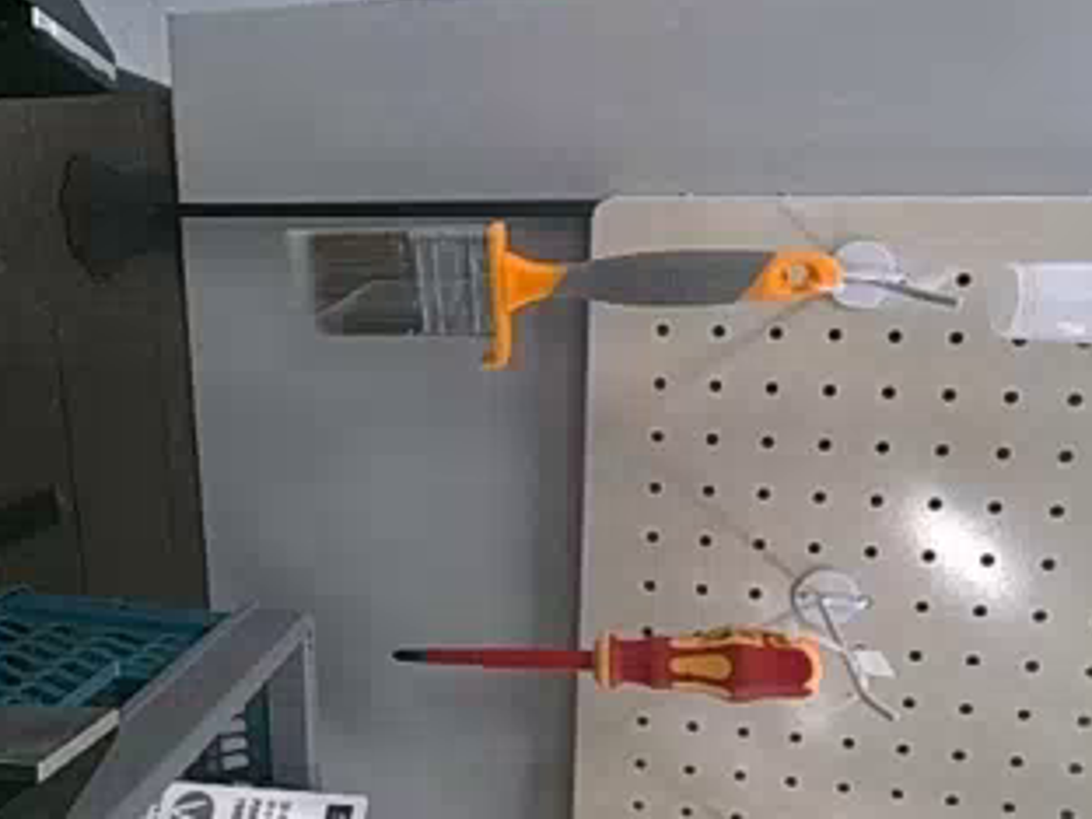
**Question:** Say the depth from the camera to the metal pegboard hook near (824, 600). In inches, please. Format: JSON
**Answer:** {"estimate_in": 16.2}

